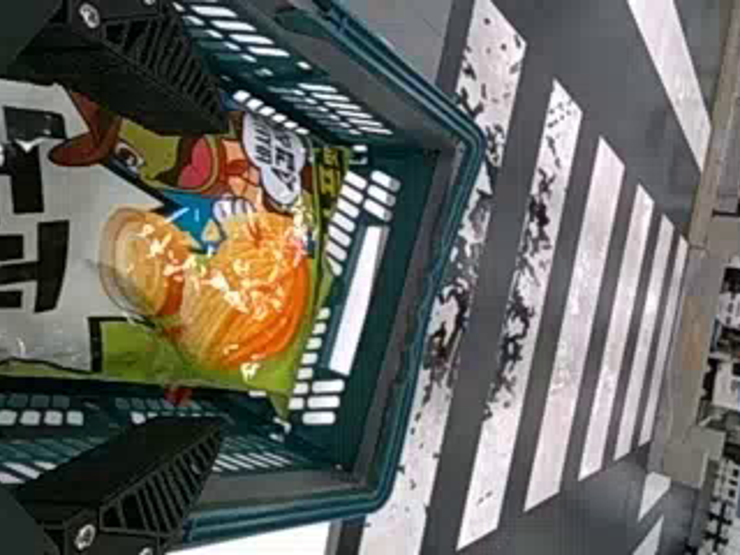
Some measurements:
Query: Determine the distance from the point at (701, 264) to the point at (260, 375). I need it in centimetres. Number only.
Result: 652.1
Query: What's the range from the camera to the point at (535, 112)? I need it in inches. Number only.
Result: 85.7
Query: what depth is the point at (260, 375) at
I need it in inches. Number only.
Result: 9.4
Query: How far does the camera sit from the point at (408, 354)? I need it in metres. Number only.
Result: 0.250
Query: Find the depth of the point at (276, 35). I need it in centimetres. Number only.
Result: 20.5
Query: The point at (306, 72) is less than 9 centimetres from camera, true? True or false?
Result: False.
